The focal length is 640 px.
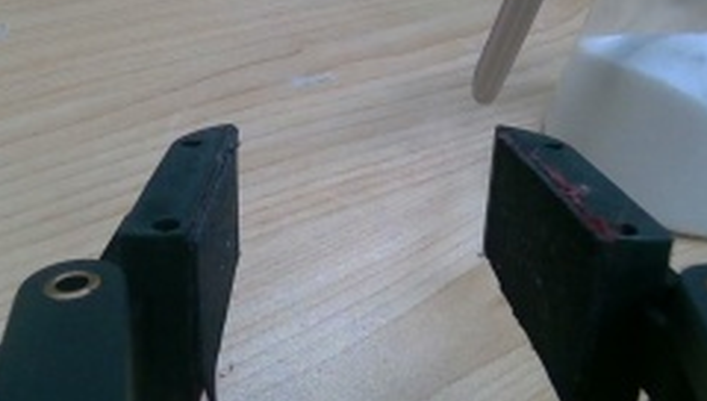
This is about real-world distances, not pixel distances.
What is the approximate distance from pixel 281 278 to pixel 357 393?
0.118 ft

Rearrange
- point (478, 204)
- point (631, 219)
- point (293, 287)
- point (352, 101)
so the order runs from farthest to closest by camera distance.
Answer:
1. point (352, 101)
2. point (478, 204)
3. point (293, 287)
4. point (631, 219)

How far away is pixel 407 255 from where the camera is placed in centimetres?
18.2

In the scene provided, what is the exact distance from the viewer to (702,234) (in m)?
0.206

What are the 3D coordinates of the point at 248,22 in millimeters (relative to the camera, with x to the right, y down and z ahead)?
(-44, -75, 260)

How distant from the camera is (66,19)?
0.240 meters

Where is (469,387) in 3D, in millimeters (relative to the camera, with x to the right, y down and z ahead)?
(27, 43, 155)

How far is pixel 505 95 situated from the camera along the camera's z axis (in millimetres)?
250

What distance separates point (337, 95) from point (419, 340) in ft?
0.337

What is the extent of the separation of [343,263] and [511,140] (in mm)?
85

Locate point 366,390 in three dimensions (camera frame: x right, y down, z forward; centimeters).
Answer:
(0.3, 4.3, 15.0)

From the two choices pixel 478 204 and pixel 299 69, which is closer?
pixel 478 204

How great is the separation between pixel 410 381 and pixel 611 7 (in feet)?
0.408

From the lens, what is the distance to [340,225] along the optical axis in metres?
0.186

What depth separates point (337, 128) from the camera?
0.716 ft

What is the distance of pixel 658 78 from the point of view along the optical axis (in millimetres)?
183

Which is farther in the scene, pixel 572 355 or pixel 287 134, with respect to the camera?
pixel 287 134

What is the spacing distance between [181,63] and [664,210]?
170 millimetres

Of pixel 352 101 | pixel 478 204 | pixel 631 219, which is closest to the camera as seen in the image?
pixel 631 219

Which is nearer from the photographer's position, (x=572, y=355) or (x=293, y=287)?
(x=572, y=355)

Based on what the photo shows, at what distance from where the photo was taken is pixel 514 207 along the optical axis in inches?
3.80

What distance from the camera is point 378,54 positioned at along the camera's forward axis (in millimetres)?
258
